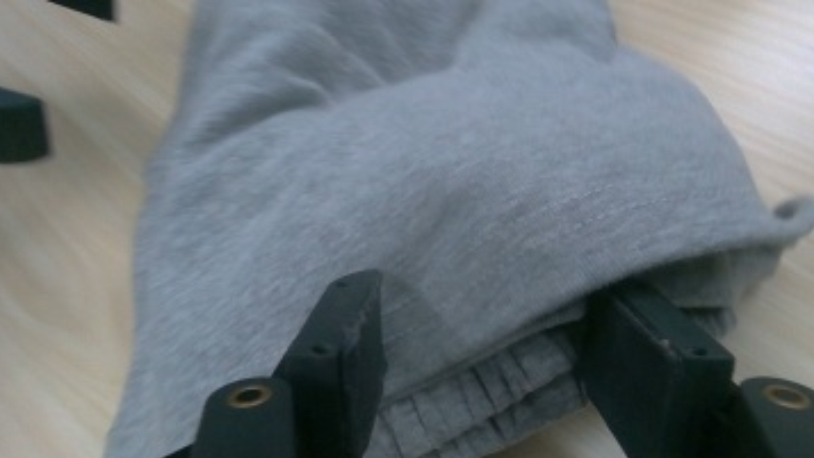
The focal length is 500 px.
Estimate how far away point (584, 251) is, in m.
0.094
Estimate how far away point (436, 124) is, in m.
0.147
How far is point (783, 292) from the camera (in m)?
0.147
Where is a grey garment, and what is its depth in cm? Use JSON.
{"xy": [438, 142], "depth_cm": 14.0}
